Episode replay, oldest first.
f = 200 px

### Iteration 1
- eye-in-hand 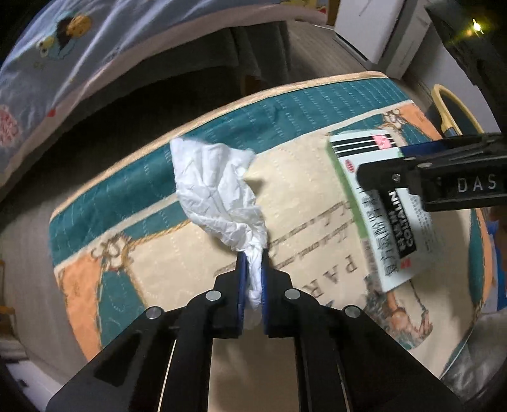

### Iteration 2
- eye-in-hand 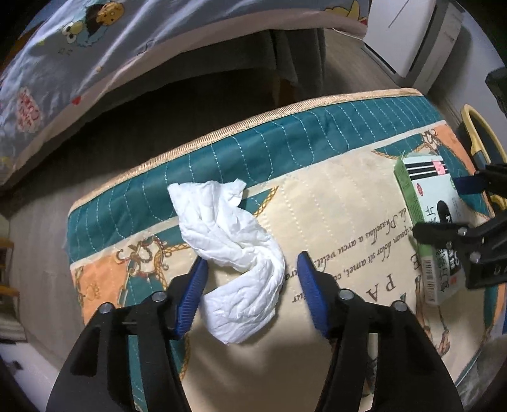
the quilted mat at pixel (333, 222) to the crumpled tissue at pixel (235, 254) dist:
0.072 meters
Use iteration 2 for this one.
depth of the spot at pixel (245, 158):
0.142 meters
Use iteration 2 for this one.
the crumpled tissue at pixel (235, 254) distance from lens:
0.110 meters
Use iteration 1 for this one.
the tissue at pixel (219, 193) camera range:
0.112 meters
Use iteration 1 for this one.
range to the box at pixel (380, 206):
0.122 meters
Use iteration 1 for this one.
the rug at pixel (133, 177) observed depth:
0.136 meters
